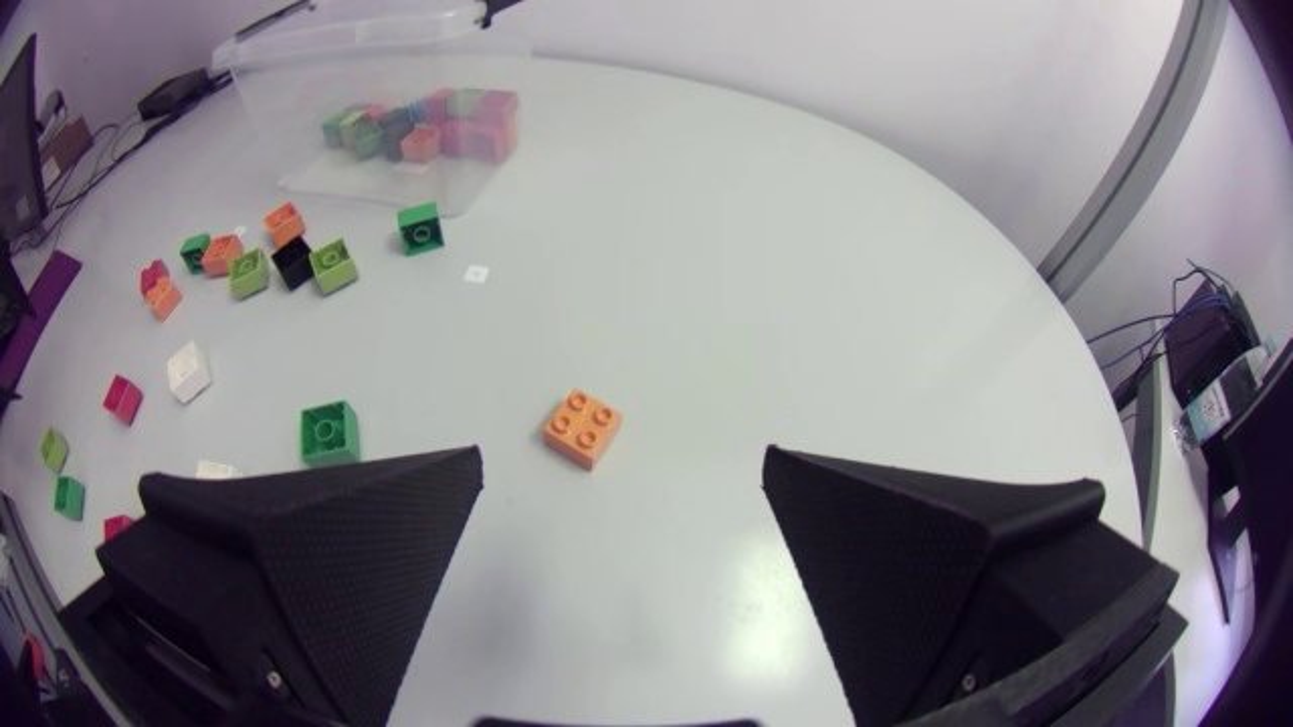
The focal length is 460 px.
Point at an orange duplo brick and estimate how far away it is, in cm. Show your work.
Pixel: (580, 427)
Edges: (555, 411), (609, 444)
Size in the image = √((609 − 555)² + (444 − 411)²) = 63 px
Physical size ≈ 3.3 cm
Depth = focal length × physical size ÷ size in the image = 460 × 3.3 ÷ 63 = 24.1 cm
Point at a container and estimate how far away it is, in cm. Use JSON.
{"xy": [384, 120], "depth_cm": 27.3}
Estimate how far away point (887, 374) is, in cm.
31.0
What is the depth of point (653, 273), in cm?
33.9
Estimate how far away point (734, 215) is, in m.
0.40
